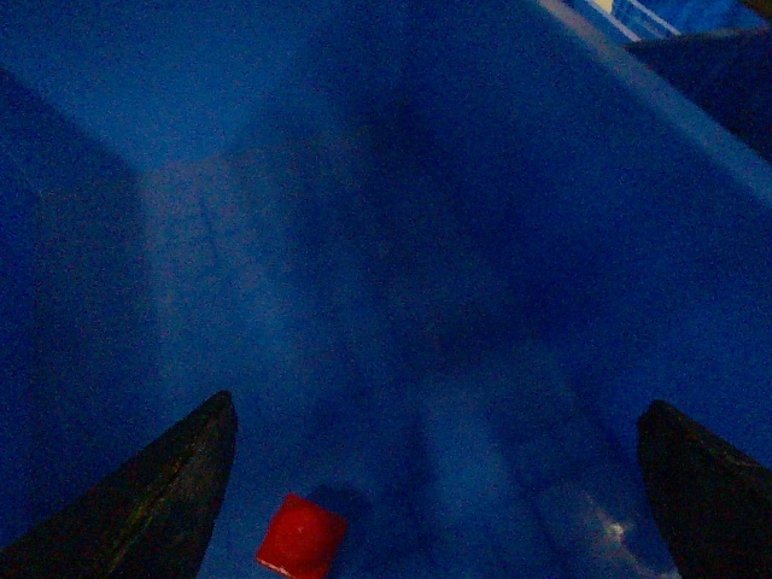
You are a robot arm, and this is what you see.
<question>Is the red block at (303,534) leftward or rightward of the gripper?</question>
<answer>Easy: left.</answer>
<question>How far is the red block at (303,534) beyond where the jaws currently end, along the gripper axis?</question>
<answer>Still 1.8 in.</answer>
